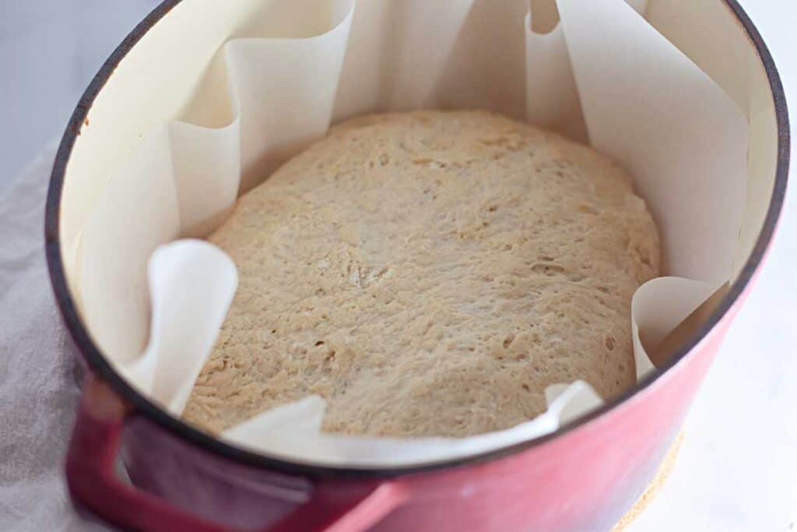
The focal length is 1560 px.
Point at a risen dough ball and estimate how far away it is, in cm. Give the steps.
Position in the image: (430, 277)
Opposite edges: (226, 322), (653, 230)
Size in pixels = √((653 - 226)² + (322 - 230)²) = 437 px
Actual size ≈ 18.5 cm
Depth = focal length × actual size / size in pixels = 1560 × 18.5 / 437 = 66.0 cm
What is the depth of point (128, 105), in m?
0.635
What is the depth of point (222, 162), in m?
0.686
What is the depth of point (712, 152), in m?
0.666
